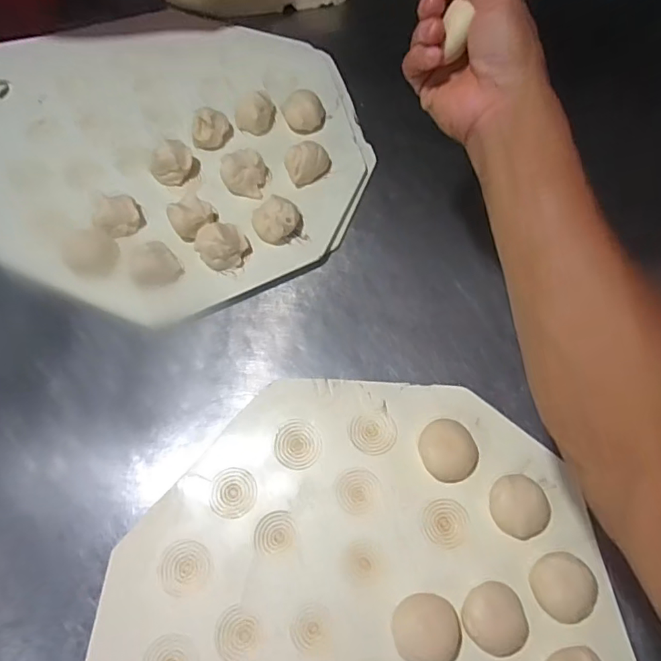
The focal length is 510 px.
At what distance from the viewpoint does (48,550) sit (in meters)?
0.437

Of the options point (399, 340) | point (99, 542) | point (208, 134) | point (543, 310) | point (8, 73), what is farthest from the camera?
point (8, 73)

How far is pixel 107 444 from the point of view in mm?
473

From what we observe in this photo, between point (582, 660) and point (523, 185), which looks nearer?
point (523, 185)

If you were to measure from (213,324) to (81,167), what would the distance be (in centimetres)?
24.0

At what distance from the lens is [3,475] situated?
1.533ft

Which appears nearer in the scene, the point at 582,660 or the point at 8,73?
the point at 582,660

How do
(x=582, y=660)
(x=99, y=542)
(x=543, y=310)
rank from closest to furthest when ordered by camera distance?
(x=543, y=310) → (x=582, y=660) → (x=99, y=542)

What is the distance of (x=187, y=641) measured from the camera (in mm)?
407

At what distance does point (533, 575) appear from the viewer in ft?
1.353

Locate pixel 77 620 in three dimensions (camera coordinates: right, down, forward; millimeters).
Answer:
(-206, 237, 414)

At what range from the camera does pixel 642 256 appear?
2.189 ft

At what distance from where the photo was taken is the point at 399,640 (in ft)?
1.276

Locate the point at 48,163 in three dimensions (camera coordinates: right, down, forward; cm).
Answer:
(-31.4, -18.6, 57.7)

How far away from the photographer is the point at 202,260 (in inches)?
20.94

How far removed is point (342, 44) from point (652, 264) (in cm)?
51.7

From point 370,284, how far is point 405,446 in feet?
0.577

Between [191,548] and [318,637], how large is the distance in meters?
0.127

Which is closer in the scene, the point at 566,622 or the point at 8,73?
the point at 566,622

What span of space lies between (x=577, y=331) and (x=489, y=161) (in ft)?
0.409

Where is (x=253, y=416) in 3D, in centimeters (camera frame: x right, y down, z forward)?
(-7.3, 8.1, 48.1)

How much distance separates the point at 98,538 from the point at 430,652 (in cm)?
29.0

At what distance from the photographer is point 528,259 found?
31.5 cm
